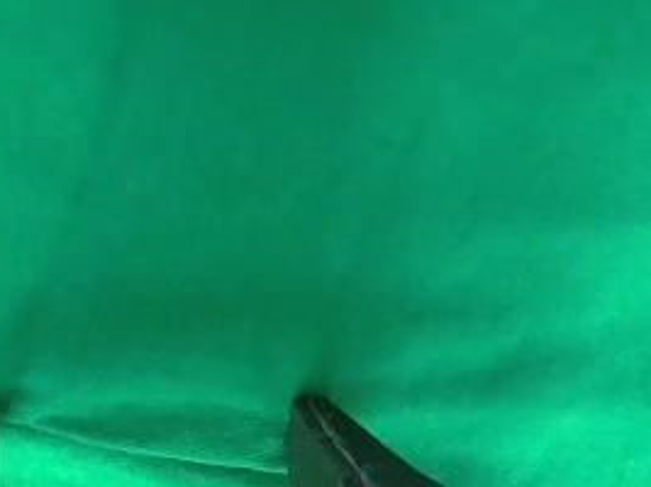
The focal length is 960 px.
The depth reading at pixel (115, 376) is 143 mm.
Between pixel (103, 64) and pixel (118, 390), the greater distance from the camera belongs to pixel (118, 390).
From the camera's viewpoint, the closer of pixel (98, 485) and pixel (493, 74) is pixel (493, 74).
